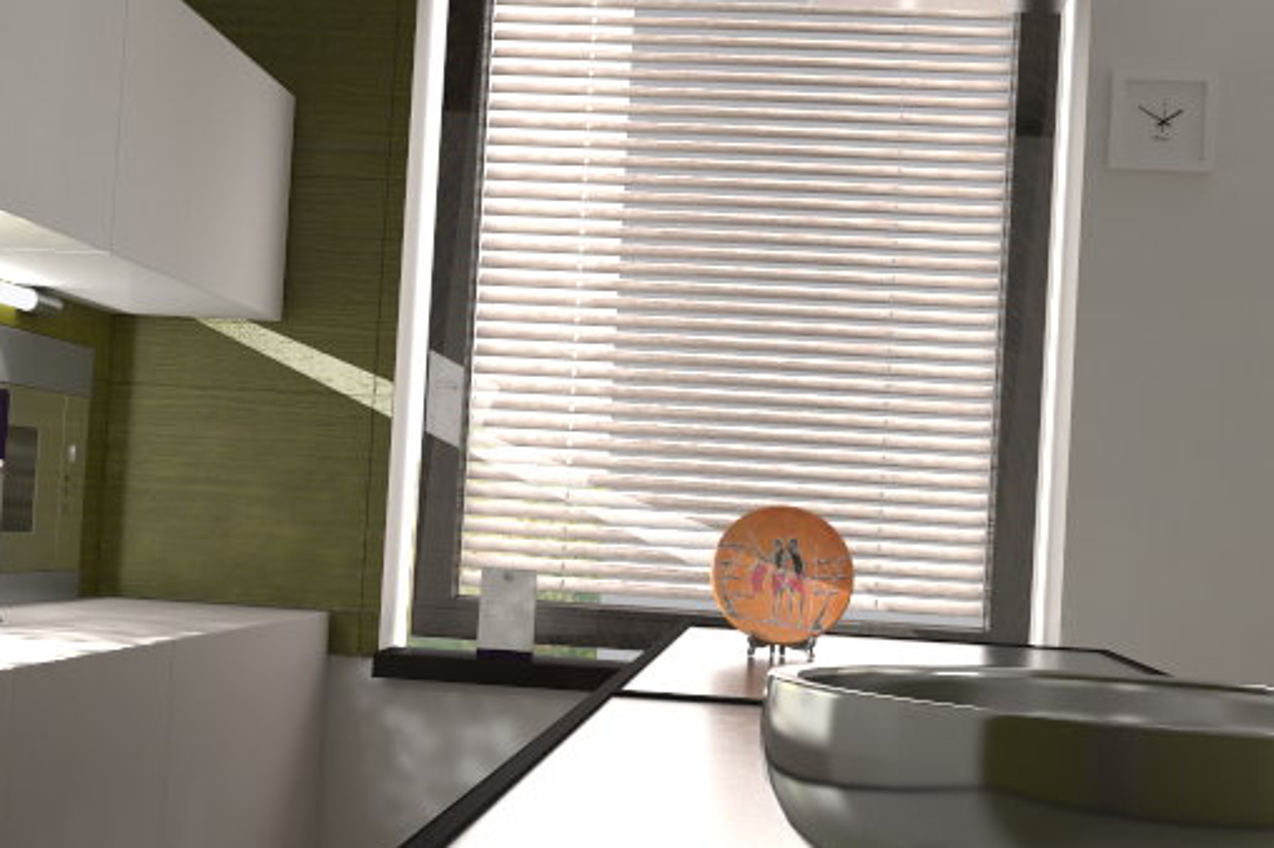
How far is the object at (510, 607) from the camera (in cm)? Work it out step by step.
Endpoints: (510, 568), (503, 656)
True size ≈ 16.8 cm
Size in the image = √((510 - 503)² + (656 - 568)²) = 88 px
Focal length ≈ 2220 px
Depth = focal length × true size / size in the image = 2220 × 16.8 / 88 = 423.8 cm
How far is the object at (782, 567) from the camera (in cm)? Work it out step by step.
Endpoints: (710, 575), (853, 575)
True size ≈ 18.3 cm
Size in the image = 853 - 710 = 143 px
Depth = focal length × true size / size in the image = 2220 × 18.3 / 143 = 284.1 cm
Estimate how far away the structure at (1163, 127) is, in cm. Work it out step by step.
Endpoints: (1110, 121), (1217, 121)
True size ≈ 19.1 cm
Size in the image = 1217 - 1110 = 107 px
Depth = focal length × true size / size in the image = 2220 × 19.1 / 107 = 396.3 cm
